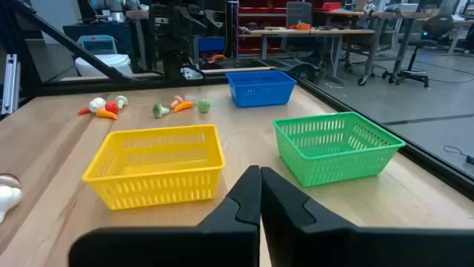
If I widen the canvas only on the side opposite where the garlic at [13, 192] lies relative to the gripper, do I extend the right or left edge?
Answer: right
If the gripper pulled the garlic sideways toward itself, which way would the garlic slide, right or left, from the camera's view?
Answer: right
Drag the yellow basket at [153, 175] horizontally toward the nearest side edge of the frame. Which of its sides is at the front, right or left?
Answer: left
